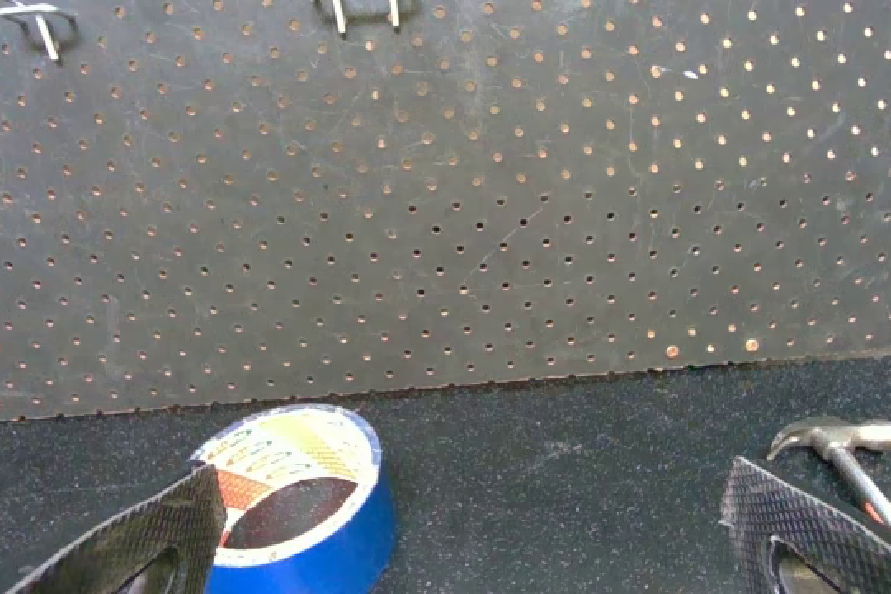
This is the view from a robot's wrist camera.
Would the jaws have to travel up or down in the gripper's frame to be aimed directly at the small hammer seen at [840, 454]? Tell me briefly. It's down.
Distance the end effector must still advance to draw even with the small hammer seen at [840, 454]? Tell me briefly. Around 13.2 cm to go.
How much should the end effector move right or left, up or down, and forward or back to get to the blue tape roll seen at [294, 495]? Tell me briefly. Head 9.8 cm left, 15.3 cm down and 12.9 cm forward.
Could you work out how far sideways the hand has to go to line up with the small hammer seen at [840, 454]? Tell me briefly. That's 18.2 cm right.
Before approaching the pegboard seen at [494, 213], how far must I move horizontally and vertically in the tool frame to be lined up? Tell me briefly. It's 0.7 cm right and 3.0 cm down.
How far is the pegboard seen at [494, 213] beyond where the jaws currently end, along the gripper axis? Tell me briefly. 22.9 cm more.
